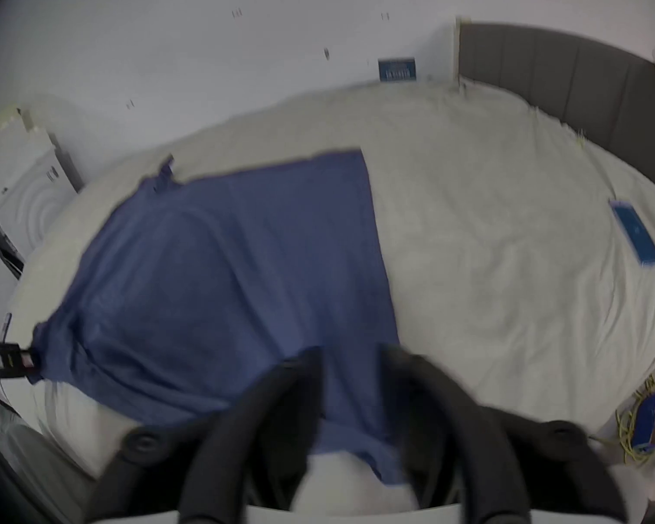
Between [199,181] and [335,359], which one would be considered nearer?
[335,359]

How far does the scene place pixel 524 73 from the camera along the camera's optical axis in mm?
415

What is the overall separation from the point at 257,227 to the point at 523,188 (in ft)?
1.34

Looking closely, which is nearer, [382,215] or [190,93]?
[382,215]

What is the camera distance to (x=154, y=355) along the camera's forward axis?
9.12 inches

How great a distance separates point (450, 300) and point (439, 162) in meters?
0.26

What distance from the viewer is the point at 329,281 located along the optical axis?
26.6 centimetres

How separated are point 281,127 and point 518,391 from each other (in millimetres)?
725

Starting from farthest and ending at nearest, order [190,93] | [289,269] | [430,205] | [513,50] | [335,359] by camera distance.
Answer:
[190,93]
[513,50]
[430,205]
[289,269]
[335,359]

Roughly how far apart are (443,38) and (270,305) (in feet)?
4.22

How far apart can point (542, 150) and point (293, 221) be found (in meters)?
0.51

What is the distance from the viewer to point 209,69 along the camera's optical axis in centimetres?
76.9

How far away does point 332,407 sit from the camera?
0.18 metres

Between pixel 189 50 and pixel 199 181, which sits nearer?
pixel 199 181

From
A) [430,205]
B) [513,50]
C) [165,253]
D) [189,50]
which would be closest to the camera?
[430,205]

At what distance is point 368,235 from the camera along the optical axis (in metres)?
0.30

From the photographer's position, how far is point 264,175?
427 mm

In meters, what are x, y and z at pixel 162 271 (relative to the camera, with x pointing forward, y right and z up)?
(0.317, -0.246, -0.019)

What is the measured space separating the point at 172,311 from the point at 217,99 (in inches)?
40.55

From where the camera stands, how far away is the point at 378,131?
480 mm

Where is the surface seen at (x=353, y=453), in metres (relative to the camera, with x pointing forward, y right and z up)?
(0.163, 0.017, -0.157)

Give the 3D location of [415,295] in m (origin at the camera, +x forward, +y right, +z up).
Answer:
(0.237, 0.088, -0.035)

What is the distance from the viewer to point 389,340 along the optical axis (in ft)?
0.70
